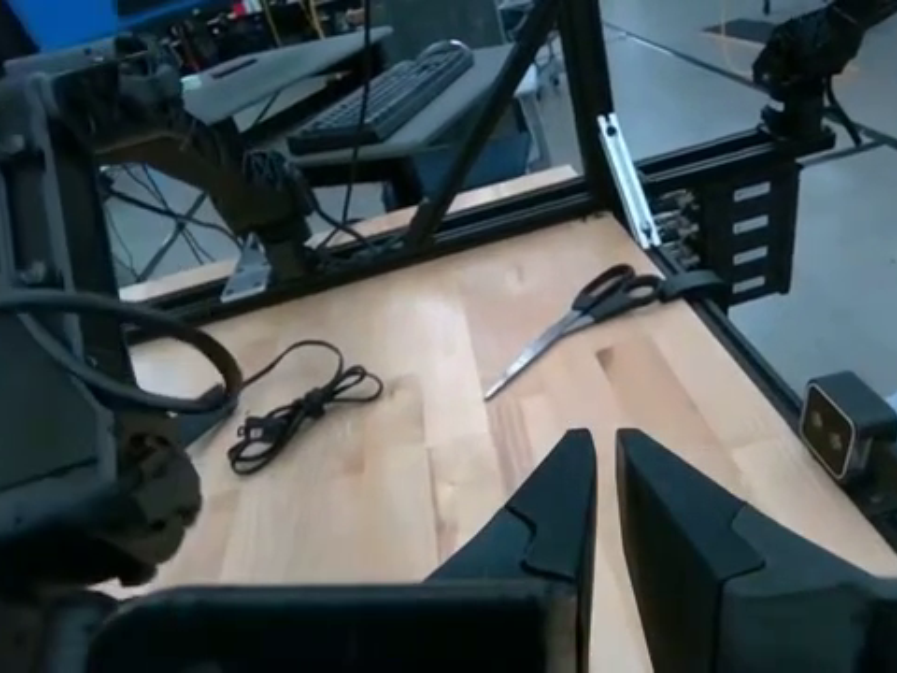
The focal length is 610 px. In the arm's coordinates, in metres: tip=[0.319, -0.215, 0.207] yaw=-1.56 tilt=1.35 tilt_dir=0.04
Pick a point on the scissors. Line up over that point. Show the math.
Scissors: pixel (621, 290)
Where the gripper would land: below the image
Gap right in the image ≈ 0.032 m
Gap up in the image ≈ 0.388 m
Image right, in the arm's axes = (cos(yaw), sin(yaw)) = (cos(-1.56), sin(-1.56)) = (0.011, -1.000)
Image up, in the arm's axes = (-sin(yaw), cos(yaw)) = (1.000, 0.011)
Move = gap right * image right + gap up * image up = 0.032 * (0.011, -1.000) + 0.388 * (1.000, 0.011) = (0.388, -0.028) m
Goal = tip + move = (0.319, -0.215) + (0.388, -0.028) = (0.707, -0.243) m
Length of the move = sqrt(0.388^2 + (-0.028)^2) = 0.389 m
Lined up already (within 0.02 m)? 0.389 >= 0.02, so no
